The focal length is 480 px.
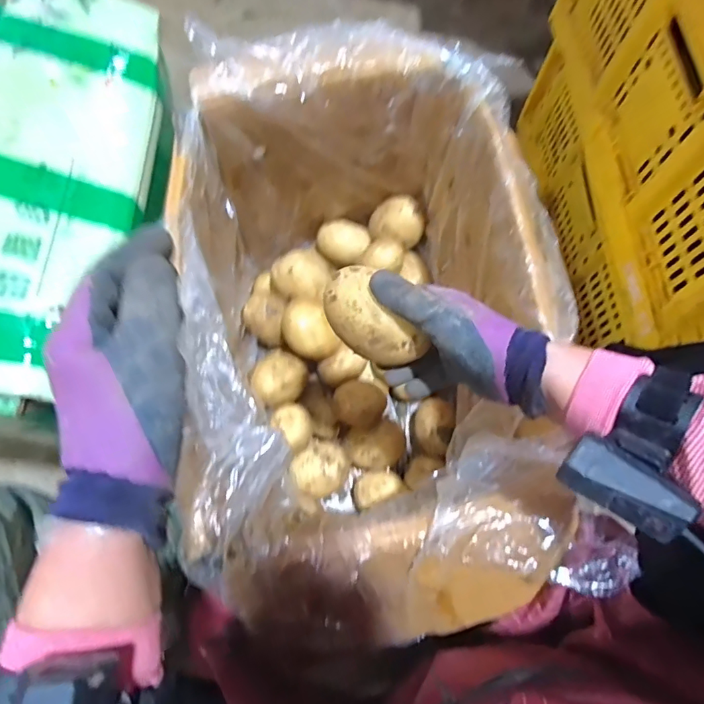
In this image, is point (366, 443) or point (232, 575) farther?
point (366, 443)

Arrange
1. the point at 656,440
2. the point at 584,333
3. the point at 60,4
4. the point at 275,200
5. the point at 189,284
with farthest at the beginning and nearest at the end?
the point at 584,333 > the point at 275,200 > the point at 60,4 > the point at 189,284 > the point at 656,440

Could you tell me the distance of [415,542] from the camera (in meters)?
0.36

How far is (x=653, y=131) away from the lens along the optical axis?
548 mm

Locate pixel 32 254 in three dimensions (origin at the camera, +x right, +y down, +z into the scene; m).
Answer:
(-0.269, -0.082, 0.400)

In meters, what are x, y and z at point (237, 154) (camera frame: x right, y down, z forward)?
(-0.137, -0.236, 0.569)

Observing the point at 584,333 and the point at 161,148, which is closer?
the point at 161,148

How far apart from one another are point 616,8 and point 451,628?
752 mm

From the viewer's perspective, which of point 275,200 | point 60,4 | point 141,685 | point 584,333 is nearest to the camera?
point 141,685

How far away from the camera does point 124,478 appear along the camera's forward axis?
22.1cm

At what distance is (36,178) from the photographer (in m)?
0.42

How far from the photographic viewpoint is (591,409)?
30.7cm

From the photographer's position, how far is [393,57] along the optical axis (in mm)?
524

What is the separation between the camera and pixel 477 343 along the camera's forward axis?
1.100 ft

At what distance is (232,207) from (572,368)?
0.47 m

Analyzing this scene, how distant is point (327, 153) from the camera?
60.4 cm

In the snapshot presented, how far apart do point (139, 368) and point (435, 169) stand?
1.730ft

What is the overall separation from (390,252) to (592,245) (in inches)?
11.84

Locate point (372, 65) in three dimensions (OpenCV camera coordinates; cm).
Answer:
(2.2, -31.4, 52.0)

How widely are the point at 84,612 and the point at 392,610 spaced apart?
0.26 metres

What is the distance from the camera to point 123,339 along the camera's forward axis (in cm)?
23.1

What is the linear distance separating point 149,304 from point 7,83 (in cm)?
36.6

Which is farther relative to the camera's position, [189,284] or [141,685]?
[189,284]
